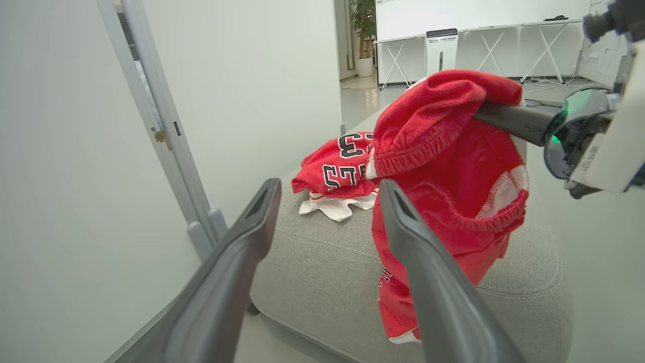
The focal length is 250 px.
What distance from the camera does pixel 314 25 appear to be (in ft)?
3.452

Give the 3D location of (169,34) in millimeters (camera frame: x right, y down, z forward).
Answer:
(-347, -315, 543)

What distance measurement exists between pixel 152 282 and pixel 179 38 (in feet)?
1.889

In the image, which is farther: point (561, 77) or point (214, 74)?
point (561, 77)

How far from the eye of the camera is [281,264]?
0.419 m

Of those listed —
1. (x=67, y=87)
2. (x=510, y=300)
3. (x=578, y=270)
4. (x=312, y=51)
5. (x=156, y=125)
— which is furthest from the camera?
(x=312, y=51)

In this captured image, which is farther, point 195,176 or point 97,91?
point 195,176

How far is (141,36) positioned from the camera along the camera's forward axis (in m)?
0.495

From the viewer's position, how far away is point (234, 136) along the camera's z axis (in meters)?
0.738

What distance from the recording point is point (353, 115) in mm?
2626

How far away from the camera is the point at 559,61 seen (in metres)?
2.350

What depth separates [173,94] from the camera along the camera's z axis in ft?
1.866

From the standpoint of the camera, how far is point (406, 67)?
3.401 m

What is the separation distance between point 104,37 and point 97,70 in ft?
0.217

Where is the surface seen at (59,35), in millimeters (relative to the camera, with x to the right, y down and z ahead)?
(-442, -234, 382)

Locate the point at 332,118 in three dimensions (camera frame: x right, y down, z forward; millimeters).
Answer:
(49, -288, 1280)

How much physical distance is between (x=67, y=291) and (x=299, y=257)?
440mm

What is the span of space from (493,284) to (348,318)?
8.07 inches

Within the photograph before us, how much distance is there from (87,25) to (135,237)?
42.0 cm

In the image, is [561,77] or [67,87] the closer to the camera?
[67,87]

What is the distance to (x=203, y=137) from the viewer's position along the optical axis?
0.651 metres

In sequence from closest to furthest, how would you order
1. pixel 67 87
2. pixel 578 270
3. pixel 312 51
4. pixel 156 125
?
pixel 67 87 → pixel 156 125 → pixel 578 270 → pixel 312 51

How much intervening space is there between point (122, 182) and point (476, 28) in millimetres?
3441
